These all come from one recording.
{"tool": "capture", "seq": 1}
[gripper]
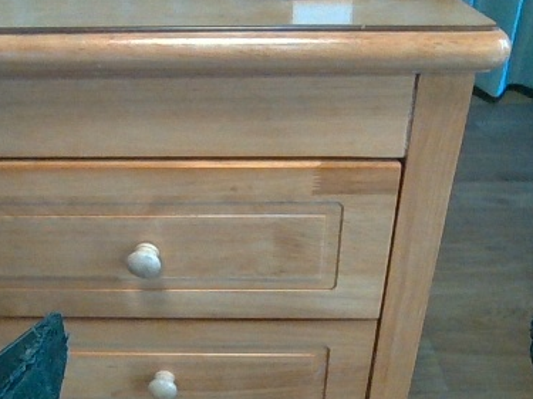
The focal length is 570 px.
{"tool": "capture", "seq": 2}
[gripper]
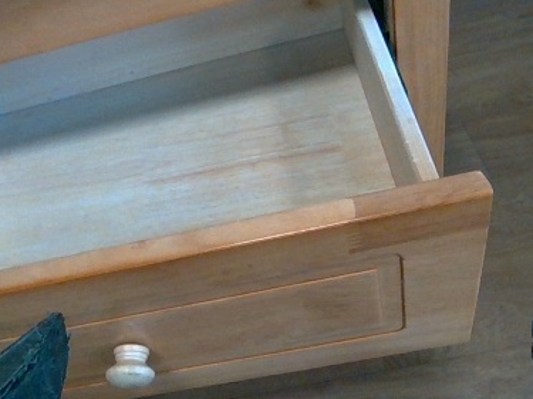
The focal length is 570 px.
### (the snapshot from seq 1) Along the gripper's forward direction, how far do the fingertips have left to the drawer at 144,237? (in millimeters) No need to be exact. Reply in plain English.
About 288 millimetres, forward only.

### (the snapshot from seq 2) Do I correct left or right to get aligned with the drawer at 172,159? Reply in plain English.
It's left for the drawer at 172,159.

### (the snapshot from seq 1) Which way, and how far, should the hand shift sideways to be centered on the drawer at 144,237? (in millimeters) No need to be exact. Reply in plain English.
For the drawer at 144,237: 85 millimetres to the left.

